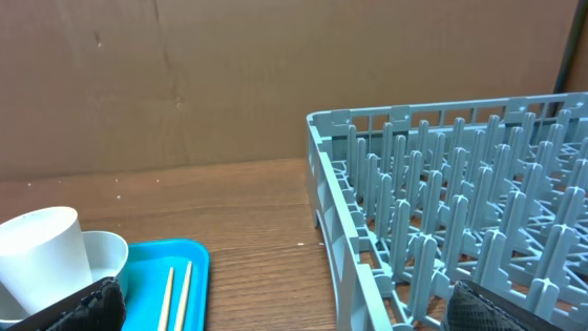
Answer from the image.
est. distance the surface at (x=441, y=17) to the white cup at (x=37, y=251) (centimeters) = 61.8
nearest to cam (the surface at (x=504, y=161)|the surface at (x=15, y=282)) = surface at (x=15, y=282)
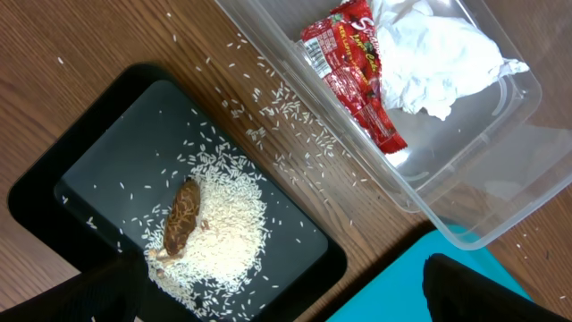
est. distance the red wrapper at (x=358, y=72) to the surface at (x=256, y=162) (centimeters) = 13.0
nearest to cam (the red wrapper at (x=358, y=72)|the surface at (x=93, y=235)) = red wrapper at (x=358, y=72)
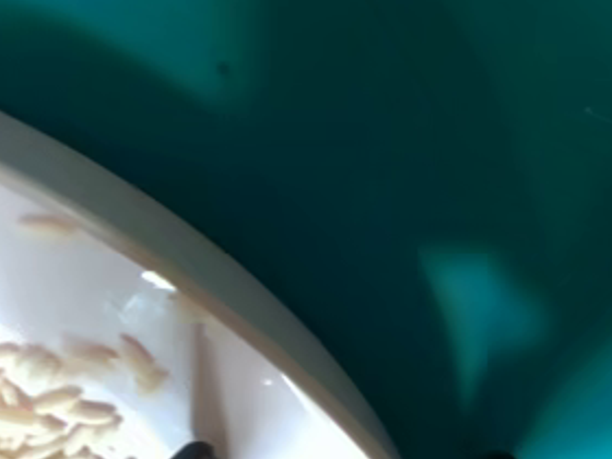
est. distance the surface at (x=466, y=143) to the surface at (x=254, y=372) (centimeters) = 3.6
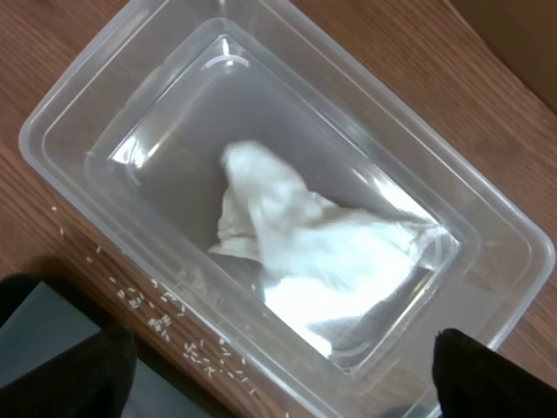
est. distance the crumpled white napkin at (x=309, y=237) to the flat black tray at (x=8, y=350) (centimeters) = 27.8
